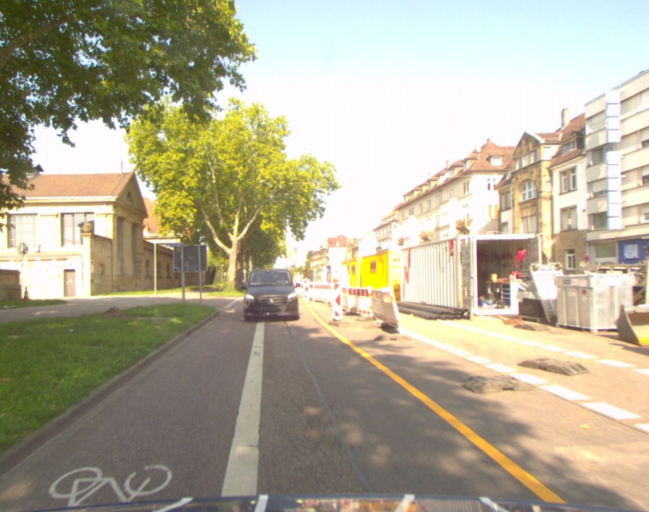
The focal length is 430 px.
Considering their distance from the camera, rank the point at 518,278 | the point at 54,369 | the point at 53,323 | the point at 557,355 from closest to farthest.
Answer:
the point at 54,369
the point at 557,355
the point at 53,323
the point at 518,278

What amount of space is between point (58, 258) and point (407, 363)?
96.2 feet

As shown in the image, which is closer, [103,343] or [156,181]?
[103,343]

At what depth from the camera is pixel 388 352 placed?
913 cm

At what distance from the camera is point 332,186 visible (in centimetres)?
4353

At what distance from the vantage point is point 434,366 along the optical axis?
770 cm

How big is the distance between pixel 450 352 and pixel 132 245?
3574 centimetres

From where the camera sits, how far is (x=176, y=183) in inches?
1423

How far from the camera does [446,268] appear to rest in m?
15.6

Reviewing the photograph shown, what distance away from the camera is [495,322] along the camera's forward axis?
14.0 meters

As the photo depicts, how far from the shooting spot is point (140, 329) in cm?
1177

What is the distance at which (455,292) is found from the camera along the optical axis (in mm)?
14950

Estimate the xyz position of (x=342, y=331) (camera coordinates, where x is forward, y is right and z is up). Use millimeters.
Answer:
(12606, 442, -2224)

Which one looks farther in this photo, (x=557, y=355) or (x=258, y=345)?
(x=258, y=345)

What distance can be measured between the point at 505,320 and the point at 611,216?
92.3ft

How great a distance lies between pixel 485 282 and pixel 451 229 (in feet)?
166

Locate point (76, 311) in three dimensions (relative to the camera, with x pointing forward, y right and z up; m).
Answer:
(16.38, -10.22, -2.25)

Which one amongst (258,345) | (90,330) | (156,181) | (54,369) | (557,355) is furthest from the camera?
(156,181)

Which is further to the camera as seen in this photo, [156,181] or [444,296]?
[156,181]

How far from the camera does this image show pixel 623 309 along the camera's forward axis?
10.3m

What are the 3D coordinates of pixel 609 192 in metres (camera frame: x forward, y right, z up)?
(40.99, 23.76, 5.23)

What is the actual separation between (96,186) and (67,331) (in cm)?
2873

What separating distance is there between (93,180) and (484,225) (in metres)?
48.4
